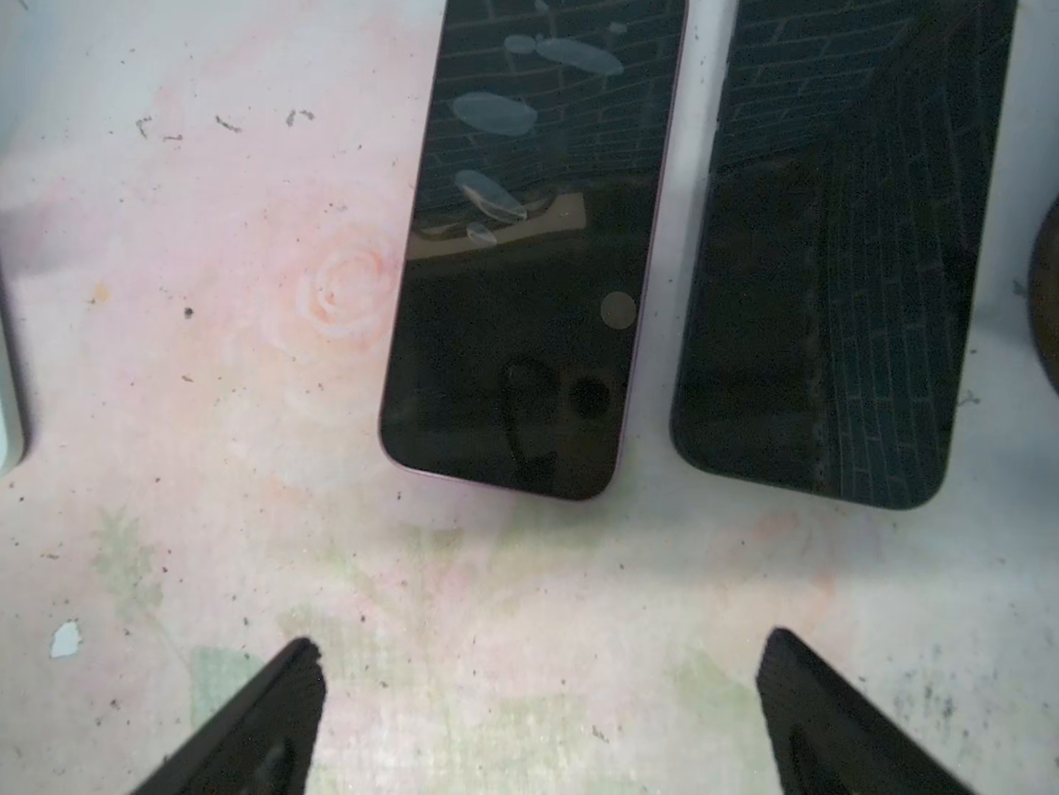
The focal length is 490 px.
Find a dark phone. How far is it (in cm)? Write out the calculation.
Location: (845, 224)
Opposite edges: (708, 187), (982, 229)
Size in pixels = sqrt((982 - 708)^2 + (229 - 187)^2) = 277 px
Real size: about 7.2 cm
Depth = focal length * real size / size in pixels = 490 * 7.2 / 277 = 12.7 cm
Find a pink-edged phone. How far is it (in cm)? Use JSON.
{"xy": [533, 224], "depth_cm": 14.2}
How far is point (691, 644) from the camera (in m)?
0.14
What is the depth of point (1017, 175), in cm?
13.9
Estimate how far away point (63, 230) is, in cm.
16.7
